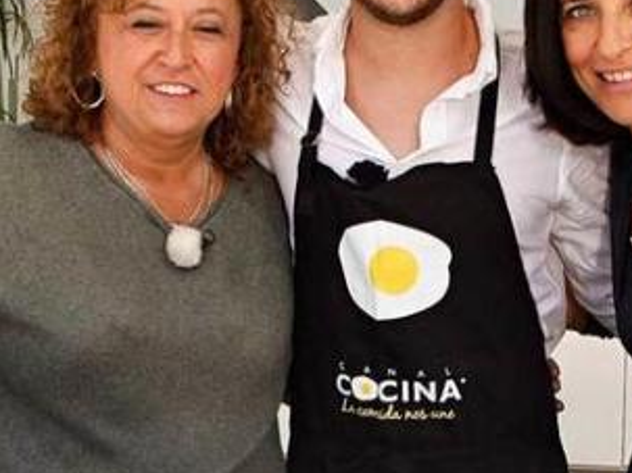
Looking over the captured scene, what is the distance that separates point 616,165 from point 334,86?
43cm

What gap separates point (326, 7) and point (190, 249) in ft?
15.4

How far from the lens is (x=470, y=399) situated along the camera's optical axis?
2049 millimetres

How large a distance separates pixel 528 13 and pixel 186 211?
54 centimetres

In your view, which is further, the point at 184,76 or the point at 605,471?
the point at 605,471

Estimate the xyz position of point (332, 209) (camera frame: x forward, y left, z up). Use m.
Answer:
(2.07, -0.02, 0.04)

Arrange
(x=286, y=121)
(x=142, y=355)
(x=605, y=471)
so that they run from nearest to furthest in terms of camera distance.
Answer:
1. (x=142, y=355)
2. (x=286, y=121)
3. (x=605, y=471)

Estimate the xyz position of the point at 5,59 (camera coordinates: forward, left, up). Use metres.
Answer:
(6.57, 1.36, 0.77)

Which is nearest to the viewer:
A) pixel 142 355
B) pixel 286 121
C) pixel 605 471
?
pixel 142 355

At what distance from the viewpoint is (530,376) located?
2.09m

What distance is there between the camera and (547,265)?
7.11 ft

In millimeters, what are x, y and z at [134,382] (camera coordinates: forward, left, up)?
(1785, 218, -176)

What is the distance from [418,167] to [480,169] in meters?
0.09

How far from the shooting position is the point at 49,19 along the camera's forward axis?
1.96 metres

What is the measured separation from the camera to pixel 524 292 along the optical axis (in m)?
2.11

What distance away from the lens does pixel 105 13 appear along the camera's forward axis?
74.9 inches

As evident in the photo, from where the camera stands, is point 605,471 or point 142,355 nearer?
point 142,355

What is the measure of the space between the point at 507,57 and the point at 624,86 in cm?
34

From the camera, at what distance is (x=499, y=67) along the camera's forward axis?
7.19 feet

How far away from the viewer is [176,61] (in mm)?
1867

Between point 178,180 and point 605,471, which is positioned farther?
point 605,471

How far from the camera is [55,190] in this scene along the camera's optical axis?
185 centimetres

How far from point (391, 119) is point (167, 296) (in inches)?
21.0
